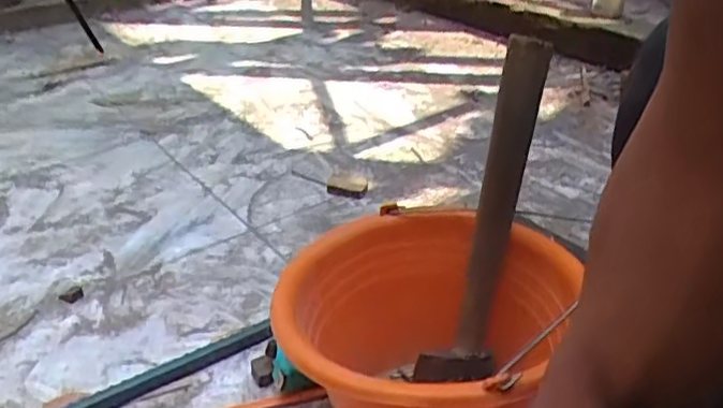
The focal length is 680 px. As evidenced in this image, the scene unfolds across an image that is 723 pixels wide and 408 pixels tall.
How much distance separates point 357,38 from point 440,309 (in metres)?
0.778

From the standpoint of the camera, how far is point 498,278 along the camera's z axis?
61.0 cm

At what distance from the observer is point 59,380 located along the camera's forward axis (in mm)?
712

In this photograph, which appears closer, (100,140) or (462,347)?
(462,347)

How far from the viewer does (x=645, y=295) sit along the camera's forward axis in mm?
273

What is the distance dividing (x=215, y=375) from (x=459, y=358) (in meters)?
0.256

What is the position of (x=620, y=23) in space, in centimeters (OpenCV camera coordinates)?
(48.2, -33.6, 126.7)

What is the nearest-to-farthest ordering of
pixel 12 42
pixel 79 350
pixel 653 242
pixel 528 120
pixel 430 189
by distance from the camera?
pixel 653 242 < pixel 528 120 < pixel 79 350 < pixel 430 189 < pixel 12 42

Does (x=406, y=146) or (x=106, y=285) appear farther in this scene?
(x=406, y=146)

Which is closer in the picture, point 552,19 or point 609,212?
point 609,212

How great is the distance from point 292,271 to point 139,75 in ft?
3.354

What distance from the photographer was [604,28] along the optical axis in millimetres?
1250

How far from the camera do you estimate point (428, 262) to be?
680 mm

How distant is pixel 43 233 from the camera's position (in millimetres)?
952

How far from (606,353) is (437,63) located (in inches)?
40.16

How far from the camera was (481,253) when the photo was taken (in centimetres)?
59.6

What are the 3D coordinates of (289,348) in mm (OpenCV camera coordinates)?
(-52, 103, 486)

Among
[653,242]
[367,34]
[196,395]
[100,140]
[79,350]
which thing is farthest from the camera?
[367,34]

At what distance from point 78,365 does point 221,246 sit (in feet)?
0.791

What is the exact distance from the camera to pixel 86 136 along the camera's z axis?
1.221 meters

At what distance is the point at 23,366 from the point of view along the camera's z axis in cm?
73.1

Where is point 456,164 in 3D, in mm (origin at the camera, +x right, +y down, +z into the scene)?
(142, -59, 1017)

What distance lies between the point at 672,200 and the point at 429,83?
93.4 centimetres
